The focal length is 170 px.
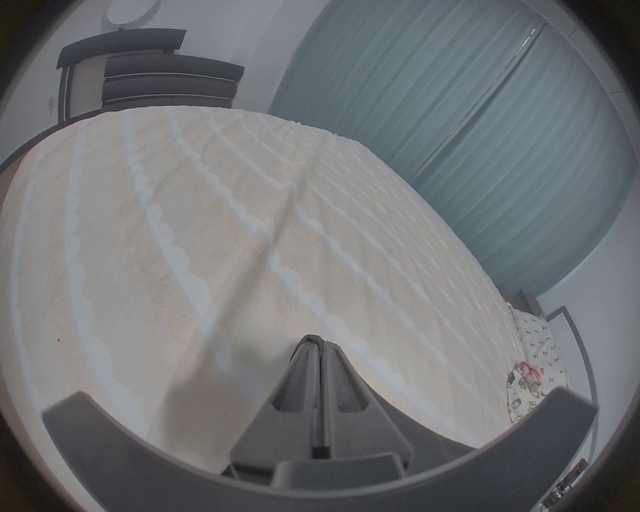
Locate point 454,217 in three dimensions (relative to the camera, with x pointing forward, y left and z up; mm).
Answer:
(1191, -1118, 318)

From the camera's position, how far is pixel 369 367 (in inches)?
5.18

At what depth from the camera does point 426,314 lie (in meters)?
0.220

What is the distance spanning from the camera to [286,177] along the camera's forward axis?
0.813ft

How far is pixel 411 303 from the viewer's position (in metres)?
0.214

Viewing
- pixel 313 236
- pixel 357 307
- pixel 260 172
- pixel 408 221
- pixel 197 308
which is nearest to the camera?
pixel 197 308

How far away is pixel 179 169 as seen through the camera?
0.153m

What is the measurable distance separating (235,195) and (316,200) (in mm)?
115

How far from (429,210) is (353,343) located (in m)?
0.890

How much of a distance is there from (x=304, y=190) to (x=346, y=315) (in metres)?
0.186

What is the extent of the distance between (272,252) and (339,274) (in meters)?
0.071

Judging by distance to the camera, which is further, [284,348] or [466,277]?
[466,277]

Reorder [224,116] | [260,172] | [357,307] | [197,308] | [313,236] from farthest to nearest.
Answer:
[224,116] > [260,172] > [313,236] > [357,307] > [197,308]

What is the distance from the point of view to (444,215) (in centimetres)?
123.2

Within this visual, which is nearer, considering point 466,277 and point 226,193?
point 226,193

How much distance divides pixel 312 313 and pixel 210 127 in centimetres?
35.0

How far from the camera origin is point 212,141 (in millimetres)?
216

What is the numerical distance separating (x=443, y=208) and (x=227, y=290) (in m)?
1.607

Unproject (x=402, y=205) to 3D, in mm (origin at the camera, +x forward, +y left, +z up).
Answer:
(504, -261, 161)

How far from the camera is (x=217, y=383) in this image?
76 millimetres

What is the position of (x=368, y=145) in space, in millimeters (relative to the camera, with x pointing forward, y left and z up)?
(1341, -437, 980)

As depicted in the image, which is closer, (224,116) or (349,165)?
(224,116)

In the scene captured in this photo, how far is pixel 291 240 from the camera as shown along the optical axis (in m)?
0.173
